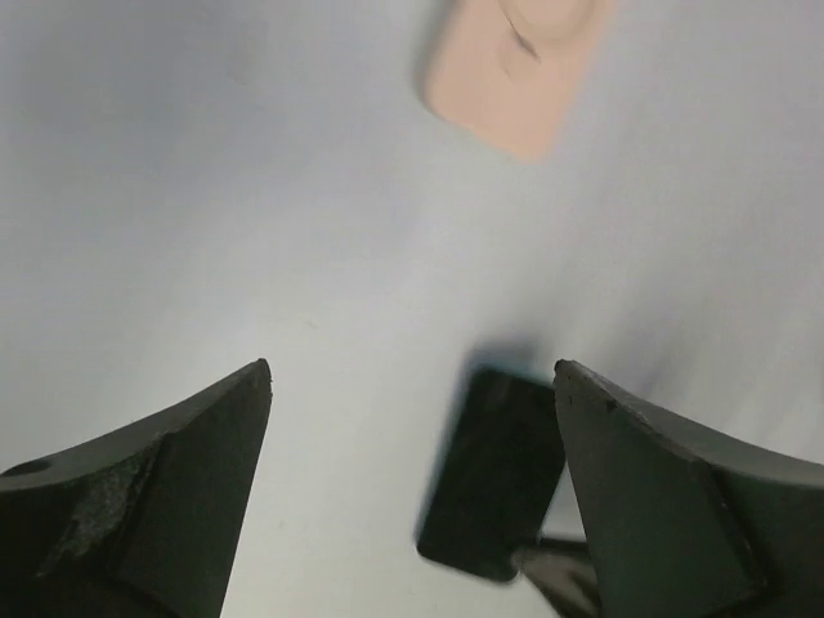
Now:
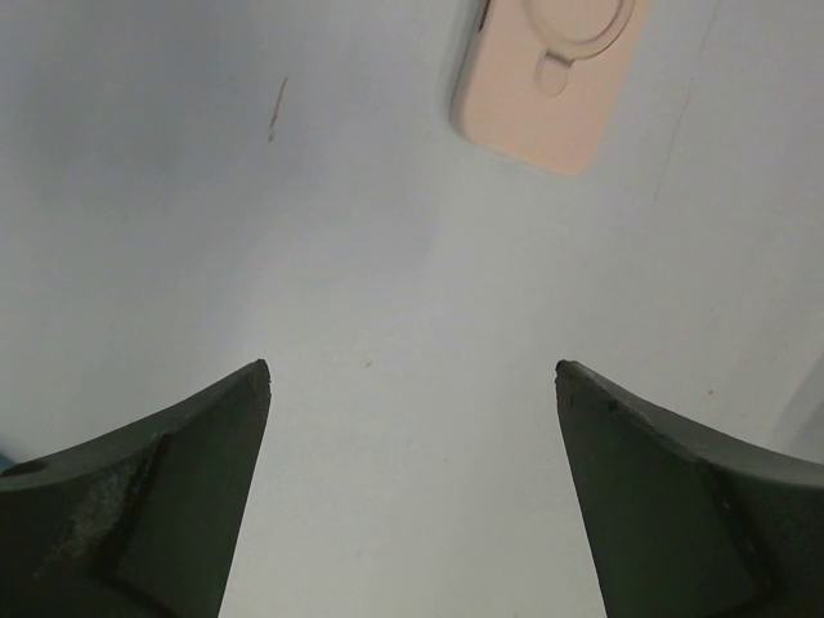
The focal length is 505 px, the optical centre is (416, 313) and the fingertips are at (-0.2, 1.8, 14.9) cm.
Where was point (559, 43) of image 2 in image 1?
[524, 26]
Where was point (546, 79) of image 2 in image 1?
[512, 61]
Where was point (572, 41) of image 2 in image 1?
[536, 26]
